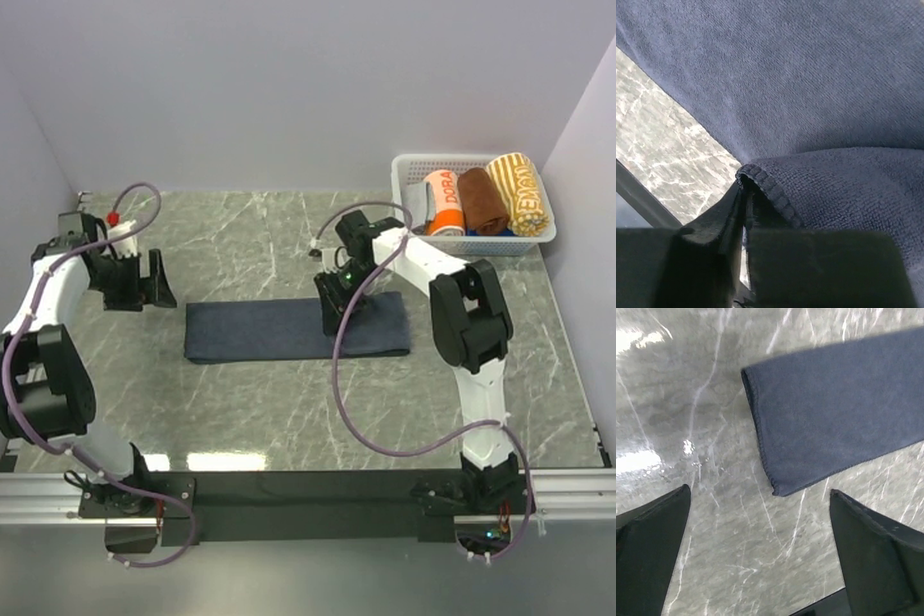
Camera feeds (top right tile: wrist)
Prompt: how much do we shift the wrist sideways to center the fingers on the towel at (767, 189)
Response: Right by 0.010 m

